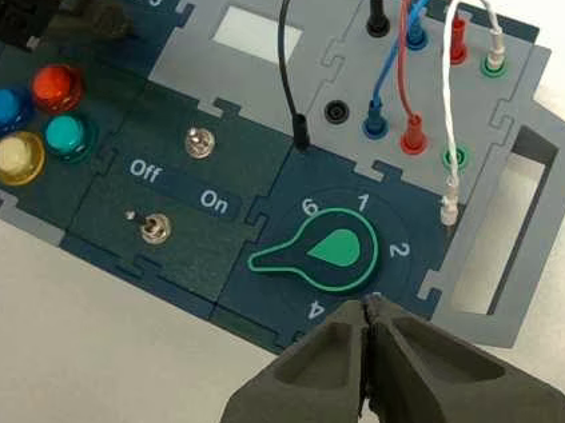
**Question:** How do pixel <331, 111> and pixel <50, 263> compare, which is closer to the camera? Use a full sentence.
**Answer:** Between pixel <331, 111> and pixel <50, 263>, the one more in the foreground is pixel <331, 111>.

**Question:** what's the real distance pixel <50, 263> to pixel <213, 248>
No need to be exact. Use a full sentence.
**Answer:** A straight line from pixel <50, 263> to pixel <213, 248> would be 6 in long.

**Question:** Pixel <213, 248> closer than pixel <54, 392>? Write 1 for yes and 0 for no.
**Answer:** 1

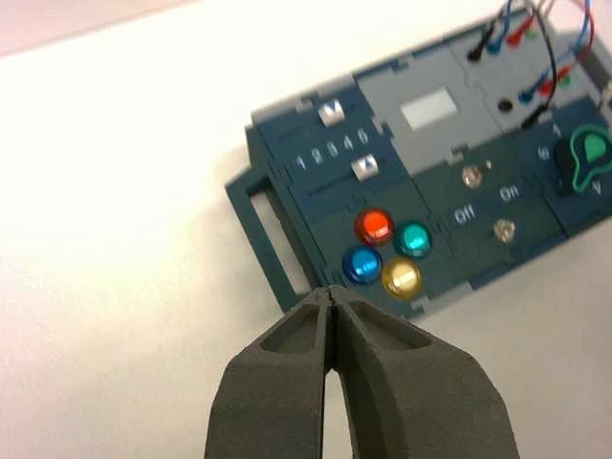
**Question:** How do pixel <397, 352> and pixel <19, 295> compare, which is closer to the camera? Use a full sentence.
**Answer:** Between pixel <397, 352> and pixel <19, 295>, the one more in the foreground is pixel <397, 352>.

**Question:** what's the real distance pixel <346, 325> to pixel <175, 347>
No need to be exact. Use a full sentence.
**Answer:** A straight line from pixel <346, 325> to pixel <175, 347> would be 12 in long.

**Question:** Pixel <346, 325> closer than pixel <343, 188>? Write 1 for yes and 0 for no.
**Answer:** 1

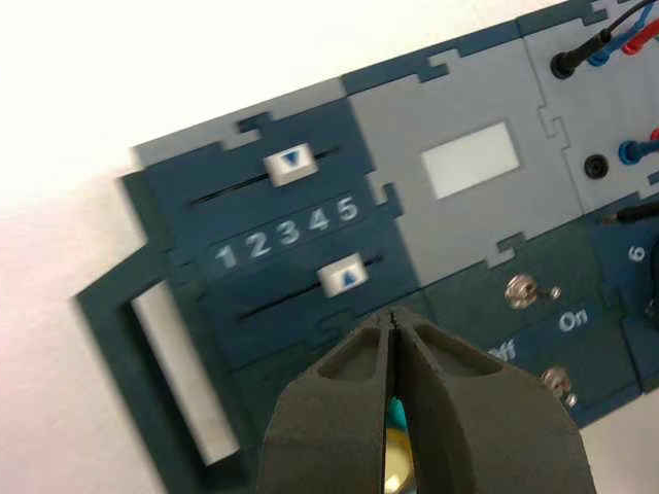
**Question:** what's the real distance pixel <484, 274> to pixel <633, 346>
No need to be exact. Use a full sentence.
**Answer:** A straight line from pixel <484, 274> to pixel <633, 346> would be 4 in long.

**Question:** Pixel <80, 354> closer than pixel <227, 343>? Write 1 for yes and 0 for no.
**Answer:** 0

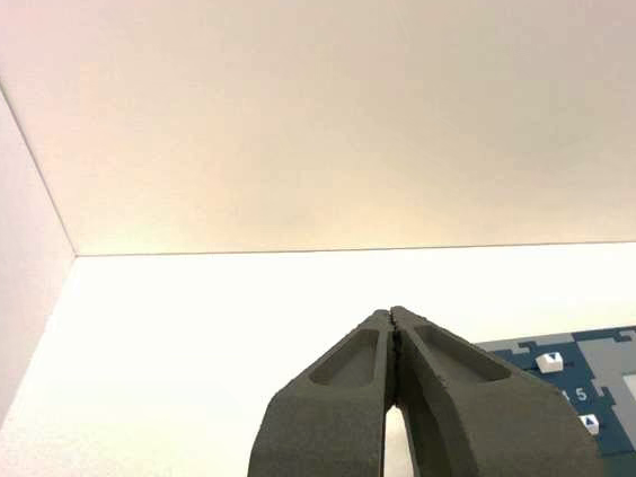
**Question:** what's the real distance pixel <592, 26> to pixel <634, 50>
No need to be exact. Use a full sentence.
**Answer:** A straight line from pixel <592, 26> to pixel <634, 50> would be 2 in long.

